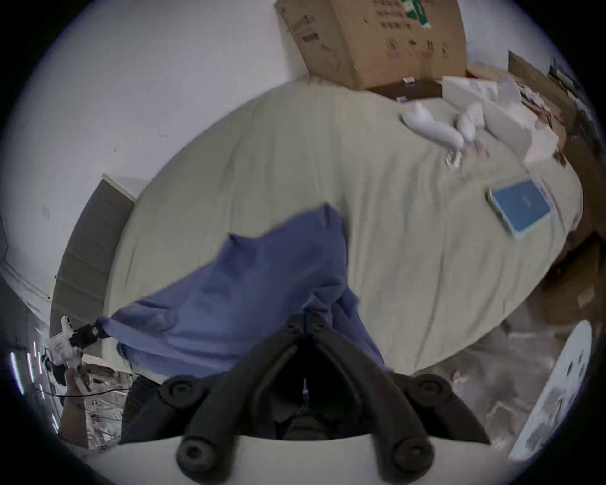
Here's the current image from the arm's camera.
Of the surface at (262, 110) and the surface at (381, 104), is the latter farther from the camera? -> no
Of the surface at (400, 278) and the surface at (302, 321), is the latter farther from the camera? -> no
Of the surface at (428, 255) and the surface at (268, 151), is the latter farther from the camera? -> yes
How far are the surface at (428, 255) and the surface at (268, 151) from each other? -> 35 cm
How far away from the viewer does the surface at (353, 205) sit? -> 22 cm
